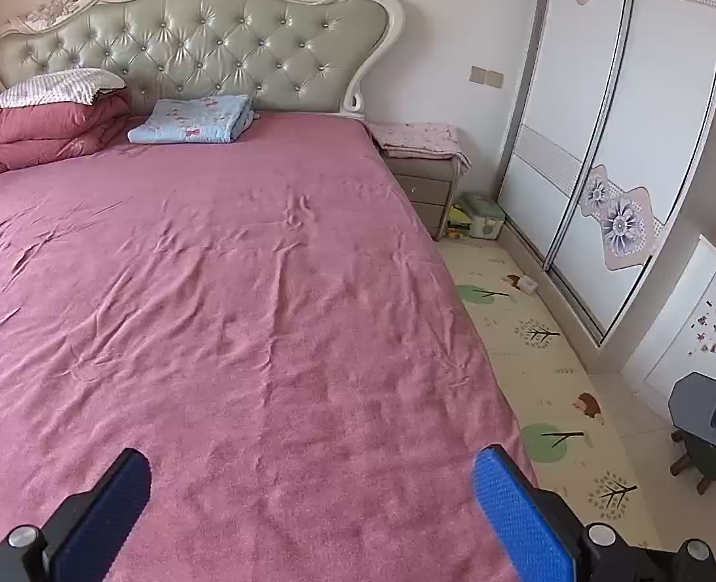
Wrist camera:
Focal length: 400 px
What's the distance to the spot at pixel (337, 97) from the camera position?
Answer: 1790 millimeters
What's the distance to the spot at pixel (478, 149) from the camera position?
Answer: 2180 millimeters
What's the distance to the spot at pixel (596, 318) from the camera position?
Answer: 1512 millimeters
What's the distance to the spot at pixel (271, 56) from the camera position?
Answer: 1620 millimeters
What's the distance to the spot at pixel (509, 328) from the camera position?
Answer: 1609 millimeters
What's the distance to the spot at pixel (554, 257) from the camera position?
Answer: 1810 millimeters
